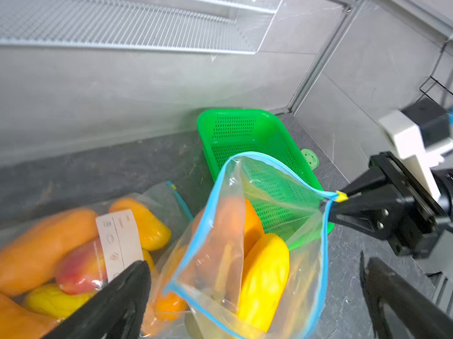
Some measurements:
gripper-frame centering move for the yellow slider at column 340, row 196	0.093 m to the right and 0.066 m down
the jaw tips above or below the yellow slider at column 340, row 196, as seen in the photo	below
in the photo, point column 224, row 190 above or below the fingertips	above
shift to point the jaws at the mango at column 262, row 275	0.007 m to the right and 0.139 m down
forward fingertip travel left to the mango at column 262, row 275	0.097 m
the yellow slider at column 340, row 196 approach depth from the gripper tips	0.135 m
